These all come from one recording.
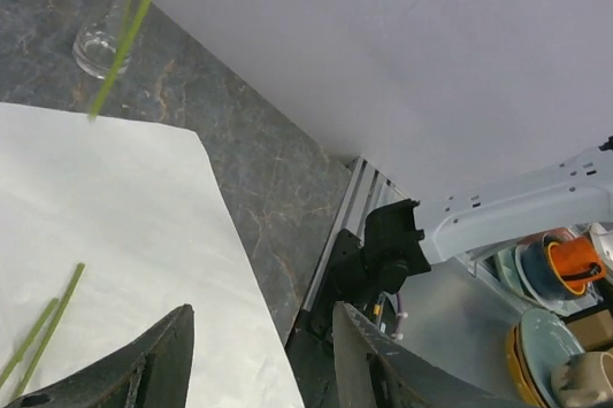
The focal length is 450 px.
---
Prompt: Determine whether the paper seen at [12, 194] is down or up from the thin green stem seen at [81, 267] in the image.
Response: up

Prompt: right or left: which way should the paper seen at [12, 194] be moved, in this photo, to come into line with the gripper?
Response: right

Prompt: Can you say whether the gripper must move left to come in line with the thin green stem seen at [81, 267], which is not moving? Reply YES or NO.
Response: YES.

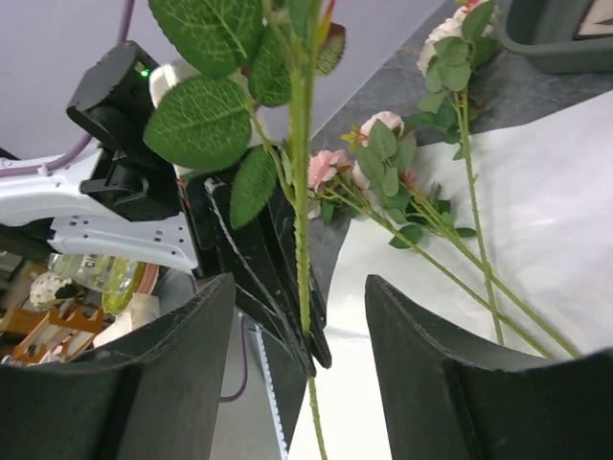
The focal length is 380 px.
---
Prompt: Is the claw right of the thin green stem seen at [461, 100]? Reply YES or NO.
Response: NO.

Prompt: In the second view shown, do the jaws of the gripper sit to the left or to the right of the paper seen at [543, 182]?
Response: left

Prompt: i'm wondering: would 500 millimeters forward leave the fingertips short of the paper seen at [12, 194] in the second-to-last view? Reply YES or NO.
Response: NO.

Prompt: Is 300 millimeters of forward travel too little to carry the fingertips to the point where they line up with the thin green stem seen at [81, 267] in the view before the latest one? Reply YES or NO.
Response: NO.

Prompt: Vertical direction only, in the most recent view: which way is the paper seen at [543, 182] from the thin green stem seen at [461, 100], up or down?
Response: down

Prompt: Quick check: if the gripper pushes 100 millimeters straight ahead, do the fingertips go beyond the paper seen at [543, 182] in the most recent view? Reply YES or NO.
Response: NO.

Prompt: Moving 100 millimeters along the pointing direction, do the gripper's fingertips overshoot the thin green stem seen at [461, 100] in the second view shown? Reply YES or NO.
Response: NO.

